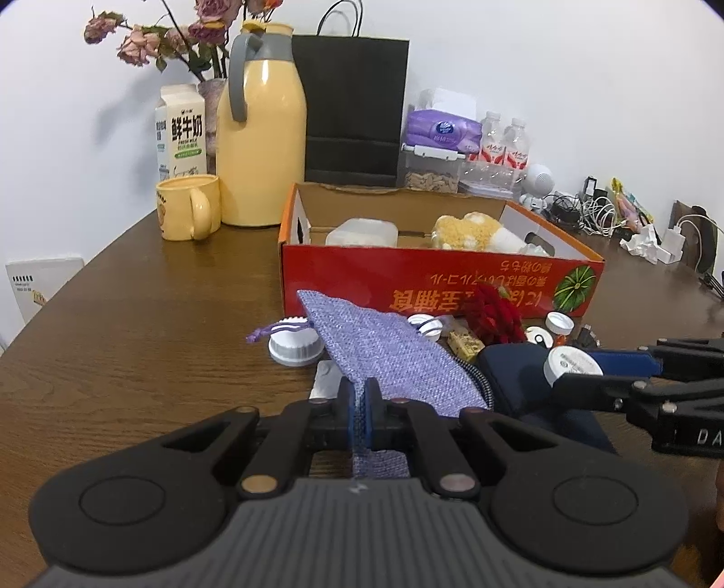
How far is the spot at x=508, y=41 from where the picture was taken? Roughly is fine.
The camera sees the spot at x=508, y=41 at a depth of 55 centimeters.
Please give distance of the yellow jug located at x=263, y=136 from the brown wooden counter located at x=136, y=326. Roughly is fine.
The actual distance between the yellow jug located at x=263, y=136 and the brown wooden counter located at x=136, y=326 is close to 30 centimeters.
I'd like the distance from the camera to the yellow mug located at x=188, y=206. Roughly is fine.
The yellow mug located at x=188, y=206 sits 39 centimeters from the camera.
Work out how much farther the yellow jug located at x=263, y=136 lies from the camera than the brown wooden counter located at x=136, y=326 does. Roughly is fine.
Depth-wise, the yellow jug located at x=263, y=136 exceeds the brown wooden counter located at x=136, y=326 by 16 centimeters.
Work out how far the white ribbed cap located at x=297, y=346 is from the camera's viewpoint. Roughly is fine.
The range from the camera to the white ribbed cap located at x=297, y=346 is 23 centimeters.
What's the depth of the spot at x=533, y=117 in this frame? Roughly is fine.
The spot at x=533, y=117 has a depth from the camera of 65 centimeters.
